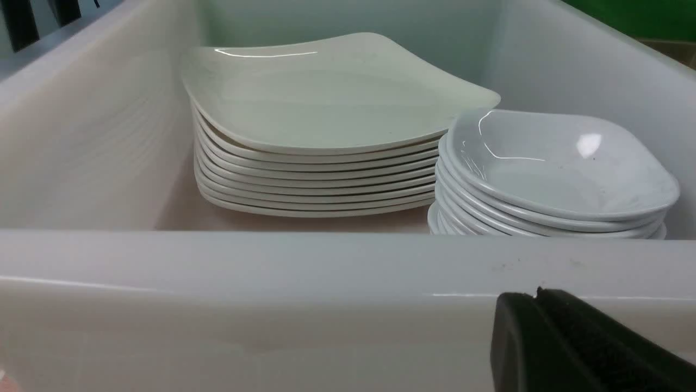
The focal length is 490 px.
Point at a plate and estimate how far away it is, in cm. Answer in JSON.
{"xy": [564, 165], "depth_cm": 32.0}
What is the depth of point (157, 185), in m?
0.39
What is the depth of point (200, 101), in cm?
38.3
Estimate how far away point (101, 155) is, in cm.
30.4
